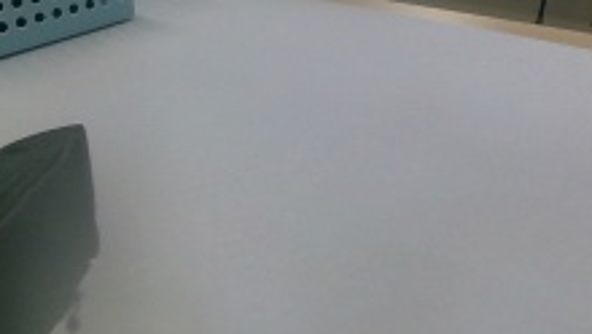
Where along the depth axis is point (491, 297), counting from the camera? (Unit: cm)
approximately 21.0 centimeters
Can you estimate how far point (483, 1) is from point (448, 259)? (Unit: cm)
approximately 145.4 centimeters
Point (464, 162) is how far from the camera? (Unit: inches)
approximately 11.3 inches
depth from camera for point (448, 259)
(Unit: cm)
approximately 22.8 centimeters
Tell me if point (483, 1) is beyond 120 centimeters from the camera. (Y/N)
Y
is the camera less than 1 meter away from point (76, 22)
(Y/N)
Y
